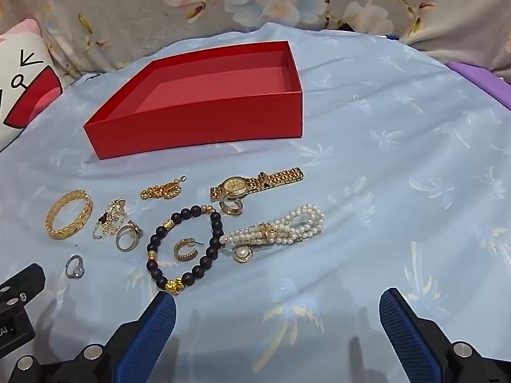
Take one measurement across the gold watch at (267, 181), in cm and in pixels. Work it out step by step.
Actual span: about 7.7 cm
Edges: (210, 192), (303, 175)
Span in pixels = sqrt((303 - 210)^2 + (192 - 175)^2) = 95 px
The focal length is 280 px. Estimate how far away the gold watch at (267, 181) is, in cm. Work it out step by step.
Distance = focal length * actual span / span in pixels = 280 * 7.7 / 95 = 22.7 cm
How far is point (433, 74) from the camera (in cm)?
41.9
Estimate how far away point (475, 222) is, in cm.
18.3
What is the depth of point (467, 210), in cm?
19.2
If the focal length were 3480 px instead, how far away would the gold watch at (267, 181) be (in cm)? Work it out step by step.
Distance = focal length * actual span / span in pixels = 3480 * 7.7 / 95 = 282.1 cm
